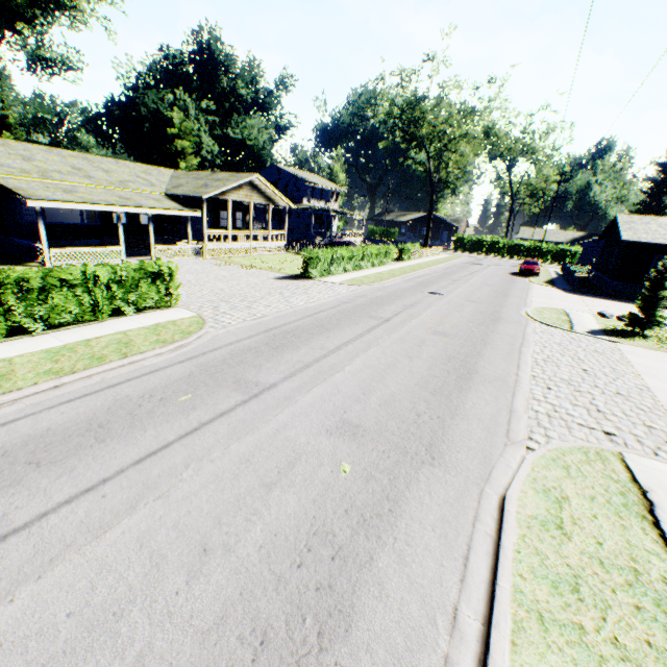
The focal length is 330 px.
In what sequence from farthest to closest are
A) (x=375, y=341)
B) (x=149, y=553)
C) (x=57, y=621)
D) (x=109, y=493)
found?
(x=375, y=341), (x=109, y=493), (x=149, y=553), (x=57, y=621)

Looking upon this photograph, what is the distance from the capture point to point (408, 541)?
179 inches

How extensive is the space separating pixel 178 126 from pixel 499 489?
181ft

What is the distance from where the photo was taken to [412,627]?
3.58 meters

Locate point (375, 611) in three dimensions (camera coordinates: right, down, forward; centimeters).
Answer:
(47, 308, 369)

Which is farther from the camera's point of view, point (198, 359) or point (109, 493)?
point (198, 359)

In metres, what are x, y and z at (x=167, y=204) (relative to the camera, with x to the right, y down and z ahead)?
(-11.66, -9.03, 23.39)

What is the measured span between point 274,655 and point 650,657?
3.85 metres

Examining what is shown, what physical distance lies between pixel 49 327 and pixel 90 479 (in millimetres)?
7712

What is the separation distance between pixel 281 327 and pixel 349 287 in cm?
914

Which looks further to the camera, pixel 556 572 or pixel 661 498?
pixel 661 498

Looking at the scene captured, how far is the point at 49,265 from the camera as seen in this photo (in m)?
18.0

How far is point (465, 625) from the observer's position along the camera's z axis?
3646mm

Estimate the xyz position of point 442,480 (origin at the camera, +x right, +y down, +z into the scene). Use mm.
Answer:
(1857, 2515, 5688)

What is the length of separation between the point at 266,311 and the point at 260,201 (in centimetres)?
1933

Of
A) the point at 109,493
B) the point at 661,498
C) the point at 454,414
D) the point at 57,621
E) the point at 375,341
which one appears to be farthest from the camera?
the point at 375,341

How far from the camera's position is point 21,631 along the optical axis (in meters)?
3.22

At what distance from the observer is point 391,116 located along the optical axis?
139 ft

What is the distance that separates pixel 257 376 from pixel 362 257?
20727mm

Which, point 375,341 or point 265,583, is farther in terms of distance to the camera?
point 375,341

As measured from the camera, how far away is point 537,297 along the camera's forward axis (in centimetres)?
2345

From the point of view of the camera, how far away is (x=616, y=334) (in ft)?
52.6

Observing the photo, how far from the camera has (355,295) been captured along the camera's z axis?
1852 cm
